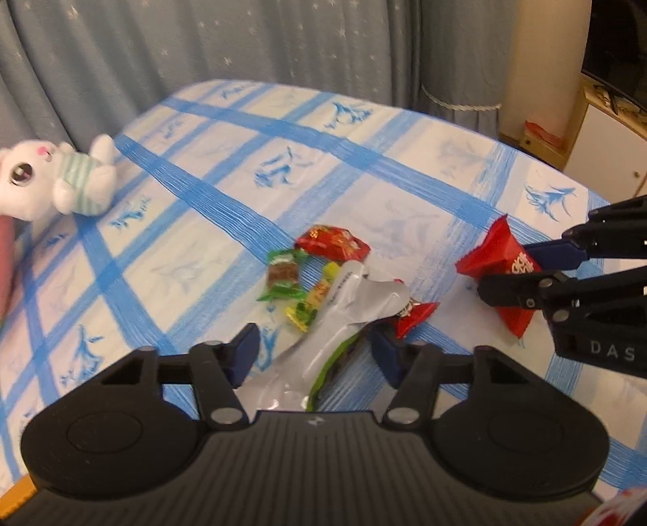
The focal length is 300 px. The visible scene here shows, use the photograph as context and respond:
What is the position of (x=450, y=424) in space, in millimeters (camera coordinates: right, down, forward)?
(29, 37, 53)

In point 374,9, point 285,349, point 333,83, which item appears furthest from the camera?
point 333,83

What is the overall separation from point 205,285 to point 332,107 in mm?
244

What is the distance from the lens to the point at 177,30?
451mm

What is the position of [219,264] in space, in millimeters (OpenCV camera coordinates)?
(-71, 6, 218)

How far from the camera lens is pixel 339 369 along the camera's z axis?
0.160 m

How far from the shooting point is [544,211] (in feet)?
0.649

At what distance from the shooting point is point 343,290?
163mm

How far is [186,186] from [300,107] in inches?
6.54

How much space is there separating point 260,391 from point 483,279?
143 mm

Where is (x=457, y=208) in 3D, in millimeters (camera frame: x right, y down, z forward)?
(111, -37, 215)

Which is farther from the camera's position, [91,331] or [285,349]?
[91,331]

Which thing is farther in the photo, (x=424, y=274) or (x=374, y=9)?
(x=374, y=9)

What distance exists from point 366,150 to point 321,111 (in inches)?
3.73

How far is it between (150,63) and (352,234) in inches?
22.78

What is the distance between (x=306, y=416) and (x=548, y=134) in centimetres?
155.7

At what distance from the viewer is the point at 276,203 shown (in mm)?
245

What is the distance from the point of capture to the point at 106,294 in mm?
221

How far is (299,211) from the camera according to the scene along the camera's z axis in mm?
235

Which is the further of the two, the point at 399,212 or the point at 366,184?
the point at 366,184

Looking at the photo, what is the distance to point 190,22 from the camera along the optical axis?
46.1cm

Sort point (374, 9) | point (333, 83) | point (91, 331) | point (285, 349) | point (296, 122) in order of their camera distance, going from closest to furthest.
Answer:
point (285, 349), point (91, 331), point (296, 122), point (374, 9), point (333, 83)

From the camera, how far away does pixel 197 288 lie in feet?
0.687
